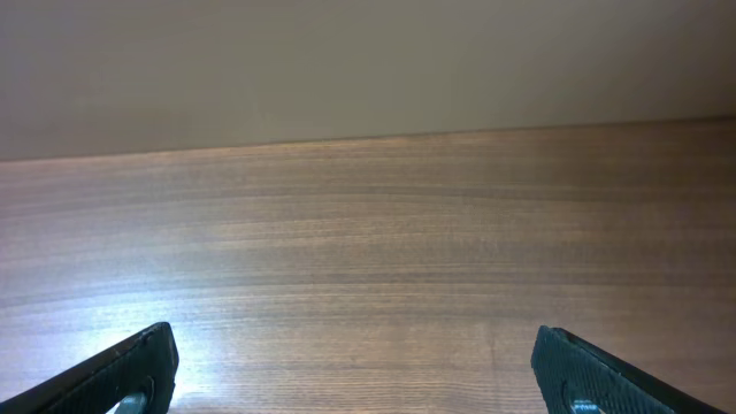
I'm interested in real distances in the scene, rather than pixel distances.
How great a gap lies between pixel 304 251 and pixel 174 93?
27.2cm

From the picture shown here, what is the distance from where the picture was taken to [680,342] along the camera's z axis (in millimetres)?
413

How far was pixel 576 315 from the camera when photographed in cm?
43.3

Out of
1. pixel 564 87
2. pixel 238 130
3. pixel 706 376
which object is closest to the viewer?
pixel 706 376

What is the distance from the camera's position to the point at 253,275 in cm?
48.2

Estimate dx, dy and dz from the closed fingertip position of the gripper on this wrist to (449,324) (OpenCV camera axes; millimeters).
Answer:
(99, 105, 342)

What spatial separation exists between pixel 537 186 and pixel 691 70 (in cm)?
24.6

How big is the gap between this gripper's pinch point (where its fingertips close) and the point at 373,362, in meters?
0.356

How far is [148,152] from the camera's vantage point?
595 millimetres

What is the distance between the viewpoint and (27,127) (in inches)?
21.14

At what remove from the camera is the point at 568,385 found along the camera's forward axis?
0.081 meters

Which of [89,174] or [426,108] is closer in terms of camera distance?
[426,108]

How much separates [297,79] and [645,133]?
52.2 centimetres

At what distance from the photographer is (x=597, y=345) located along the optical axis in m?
0.416

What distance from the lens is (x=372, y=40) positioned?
0.436 meters

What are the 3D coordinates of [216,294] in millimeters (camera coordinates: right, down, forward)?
(-187, 113, 471)

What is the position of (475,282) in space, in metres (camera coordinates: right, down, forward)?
(0.137, 0.095, 0.460)

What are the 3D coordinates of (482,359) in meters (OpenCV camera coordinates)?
(0.132, 0.172, 0.416)

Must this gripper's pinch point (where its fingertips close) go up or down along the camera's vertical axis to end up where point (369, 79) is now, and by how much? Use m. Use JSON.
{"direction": "up", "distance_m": 0.198}

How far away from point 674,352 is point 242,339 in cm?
48.9

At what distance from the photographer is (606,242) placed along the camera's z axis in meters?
0.477

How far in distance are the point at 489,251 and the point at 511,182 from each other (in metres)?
0.115

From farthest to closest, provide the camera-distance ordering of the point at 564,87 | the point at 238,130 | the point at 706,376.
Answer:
the point at 238,130 → the point at 564,87 → the point at 706,376

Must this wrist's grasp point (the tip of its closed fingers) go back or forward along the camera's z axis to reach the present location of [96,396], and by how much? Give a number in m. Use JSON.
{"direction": "back", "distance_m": 0.029}

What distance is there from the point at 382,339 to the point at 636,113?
0.505m

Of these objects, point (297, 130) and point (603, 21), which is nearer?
point (603, 21)

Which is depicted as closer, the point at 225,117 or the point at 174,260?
the point at 174,260
